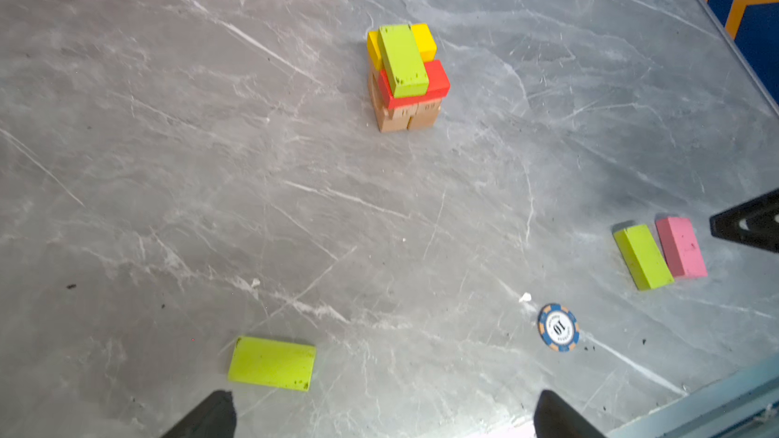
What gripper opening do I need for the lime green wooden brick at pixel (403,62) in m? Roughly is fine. 0.03 m
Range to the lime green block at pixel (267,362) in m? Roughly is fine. 0.24 m
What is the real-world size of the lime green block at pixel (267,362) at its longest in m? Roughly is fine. 0.06 m
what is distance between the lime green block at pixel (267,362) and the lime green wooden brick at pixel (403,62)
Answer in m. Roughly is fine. 0.25 m
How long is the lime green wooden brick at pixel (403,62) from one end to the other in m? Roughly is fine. 0.06 m
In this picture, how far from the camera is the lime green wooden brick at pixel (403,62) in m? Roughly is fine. 0.27 m
